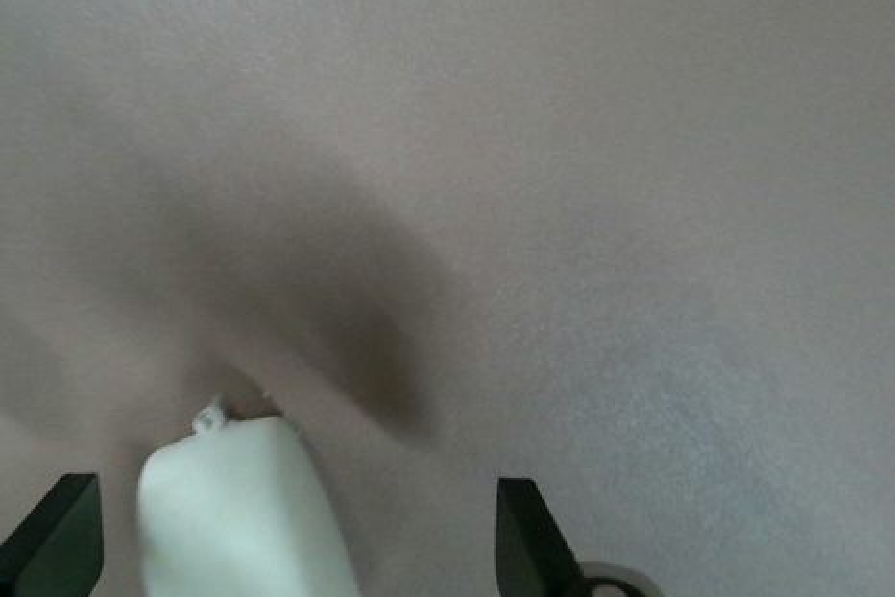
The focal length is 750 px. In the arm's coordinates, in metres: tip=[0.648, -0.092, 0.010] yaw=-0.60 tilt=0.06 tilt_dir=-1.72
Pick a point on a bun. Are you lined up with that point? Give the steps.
Bun: pixel (252, 563)
Going straight down, the gripper lands at: (297, 527)
Error right in the picture: about -0.008 m
Error up in the picture: about 0.003 m
Picture right, in the arm's axes = (cos(yaw), sin(yaw)) = (cos(-0.60), sin(-0.60)) = (0.825, -0.565)
Picture up, in the arm's axes = (-sin(yaw), cos(yaw)) = (0.565, 0.825)
Move = error right * picture right + error up * picture up = -0.008 * (0.825, -0.565) + 0.003 * (0.565, 0.825) = (-0.005, 0.007) m
New position = tip + move = (0.648, -0.092) + (-0.005, 0.007) = (0.643, -0.085) m
Length of the move = sqrt((-0.005)^2 + 0.007^2) = 0.009 m
Lined up (within 0.02 m)? 0.009 < 0.02, so yes
